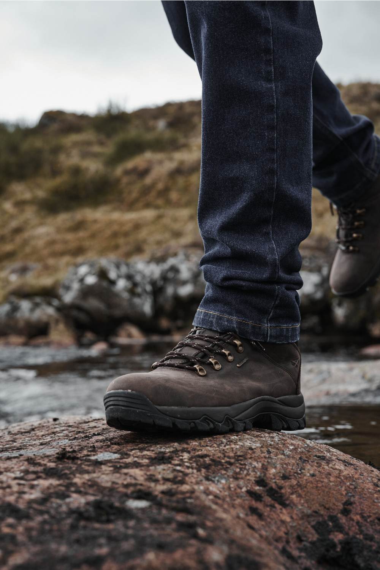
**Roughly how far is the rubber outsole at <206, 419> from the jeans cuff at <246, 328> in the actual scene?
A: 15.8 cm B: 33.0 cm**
A: 15.8 cm

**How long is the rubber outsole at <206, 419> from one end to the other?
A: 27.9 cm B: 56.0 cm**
A: 27.9 cm

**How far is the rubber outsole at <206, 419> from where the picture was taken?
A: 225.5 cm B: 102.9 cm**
B: 102.9 cm

